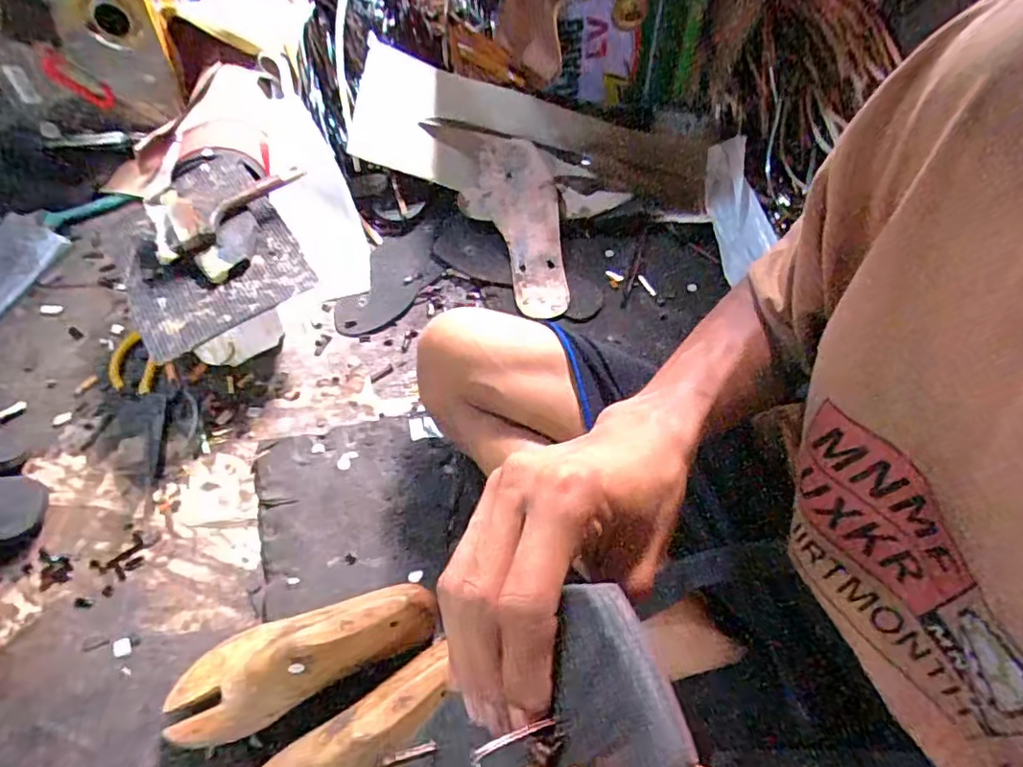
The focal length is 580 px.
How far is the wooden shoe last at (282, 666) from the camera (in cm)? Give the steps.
Edge pixels: (163, 729), (433, 595)
Physical size ≈ 25.7 cm
Size in pixels = sqrt((433 - 163)^2 + (729 - 595)^2) = 301 px
Depth = focal length * physical size / size in pixels = 580 * 25.7 / 301 = 49.5 cm
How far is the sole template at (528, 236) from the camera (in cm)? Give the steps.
Edge pixels: (508, 139), (529, 318)
Physical size ≈ 24.1 cm
Size in pixels = sqrt((529 - 508)^2 + (318 - 139)^2) = 180 px
Depth = focal length * physical size / size in pixels = 580 * 24.1 / 180 = 77.7 cm
